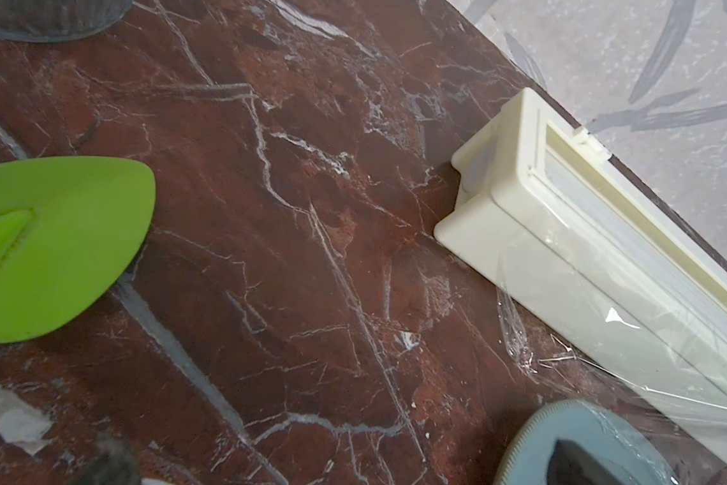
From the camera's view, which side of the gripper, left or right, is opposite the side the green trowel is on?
right
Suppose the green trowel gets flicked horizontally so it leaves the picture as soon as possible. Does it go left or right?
left
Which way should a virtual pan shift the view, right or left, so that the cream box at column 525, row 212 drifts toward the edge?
left
